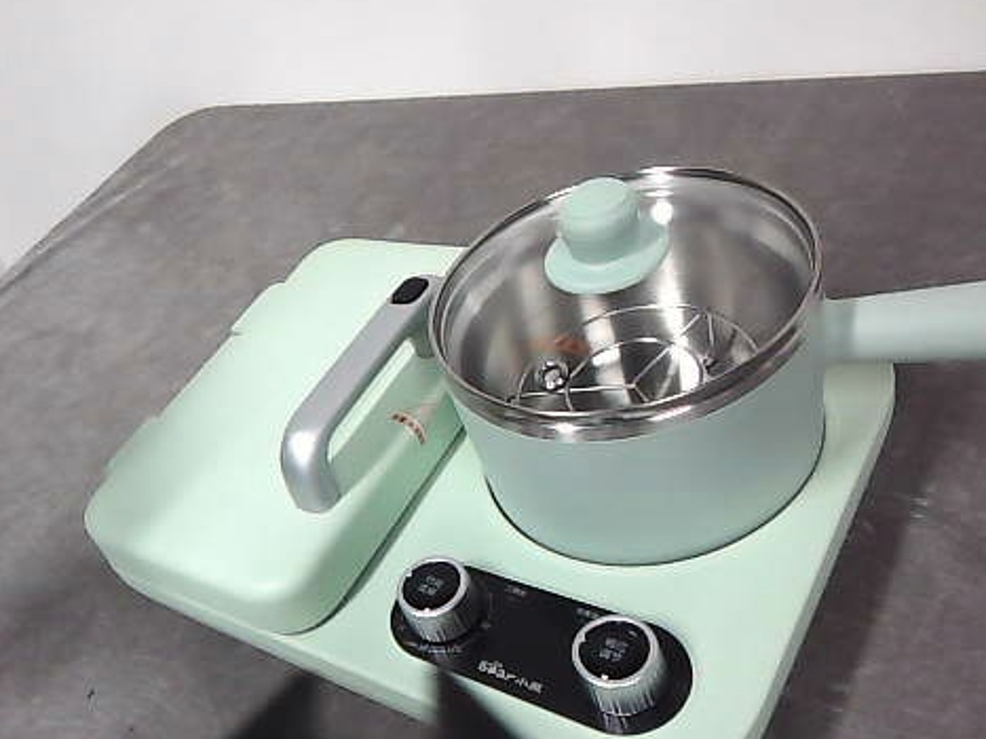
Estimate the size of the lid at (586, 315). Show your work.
True size ≈ 15.0 cm
Endpoints: (442, 360), (815, 244)
Size in pixels = √((815 − 442)² + (360 − 244)²) = 391 px
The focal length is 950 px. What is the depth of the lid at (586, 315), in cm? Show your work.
Distance = focal length × true size / size in pixels = 950 × 15.0 / 391 = 36.4 cm
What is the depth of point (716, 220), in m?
0.403
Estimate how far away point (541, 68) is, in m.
0.817
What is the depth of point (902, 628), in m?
0.403
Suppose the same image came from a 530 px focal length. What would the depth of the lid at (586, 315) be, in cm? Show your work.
Distance = focal length × true size / size in pixels = 530 × 15.0 / 391 = 20.3 cm
